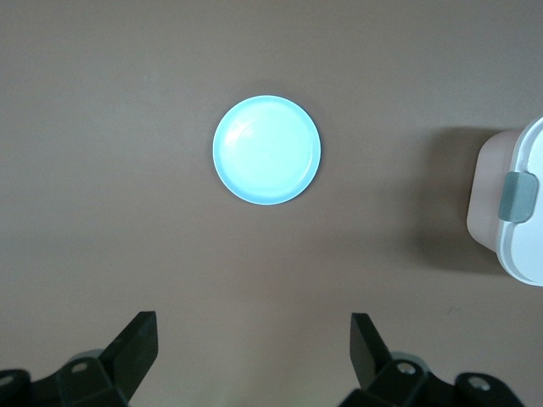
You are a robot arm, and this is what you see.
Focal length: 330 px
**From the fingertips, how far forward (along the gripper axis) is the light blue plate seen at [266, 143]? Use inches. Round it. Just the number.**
17

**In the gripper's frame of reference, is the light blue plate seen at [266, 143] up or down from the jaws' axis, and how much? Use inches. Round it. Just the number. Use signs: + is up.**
5

